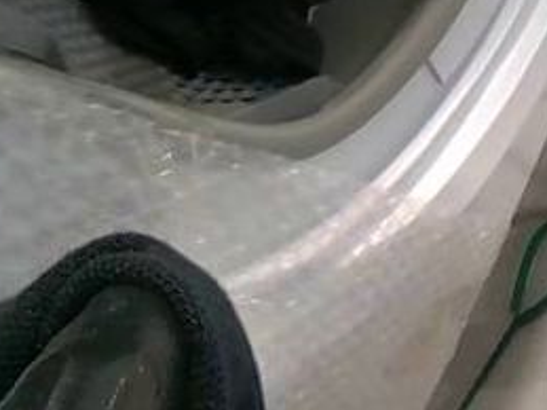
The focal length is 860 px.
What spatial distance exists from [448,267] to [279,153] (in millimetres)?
127

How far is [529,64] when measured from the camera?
39.9 cm

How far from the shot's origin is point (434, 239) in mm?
384

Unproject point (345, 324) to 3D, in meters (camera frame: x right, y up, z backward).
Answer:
(0.029, -0.048, -0.343)

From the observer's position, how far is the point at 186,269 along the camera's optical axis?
9.3 cm

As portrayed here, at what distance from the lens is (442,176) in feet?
1.259

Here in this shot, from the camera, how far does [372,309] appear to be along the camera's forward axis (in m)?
0.357

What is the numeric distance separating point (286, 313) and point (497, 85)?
6.34 inches

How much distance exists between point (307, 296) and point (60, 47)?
4.85 inches

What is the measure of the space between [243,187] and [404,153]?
0.317 ft

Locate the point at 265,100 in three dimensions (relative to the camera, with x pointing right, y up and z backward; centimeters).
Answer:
(-0.2, 4.0, -33.4)

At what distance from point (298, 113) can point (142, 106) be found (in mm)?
98

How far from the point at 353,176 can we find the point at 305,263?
4.5 cm

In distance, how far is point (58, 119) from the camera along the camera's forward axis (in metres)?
0.232

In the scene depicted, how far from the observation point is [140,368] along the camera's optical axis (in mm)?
79

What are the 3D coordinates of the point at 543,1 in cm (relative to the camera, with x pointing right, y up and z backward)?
(13.0, 9.9, -40.1)

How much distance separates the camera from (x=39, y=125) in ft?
0.746

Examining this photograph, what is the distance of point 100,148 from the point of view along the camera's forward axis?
0.812ft
